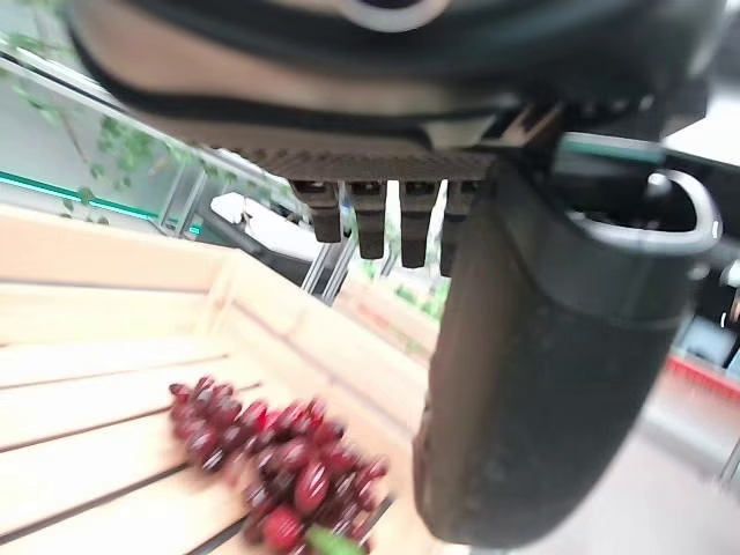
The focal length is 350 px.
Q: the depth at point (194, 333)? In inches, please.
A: approx. 17.5 in
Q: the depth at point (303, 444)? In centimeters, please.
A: approx. 27.7 cm
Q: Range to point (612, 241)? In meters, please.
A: approx. 0.050 m
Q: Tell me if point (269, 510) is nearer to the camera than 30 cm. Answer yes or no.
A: yes
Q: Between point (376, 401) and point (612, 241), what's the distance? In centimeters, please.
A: approx. 35.1 cm
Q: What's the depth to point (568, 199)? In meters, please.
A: approx. 0.060 m
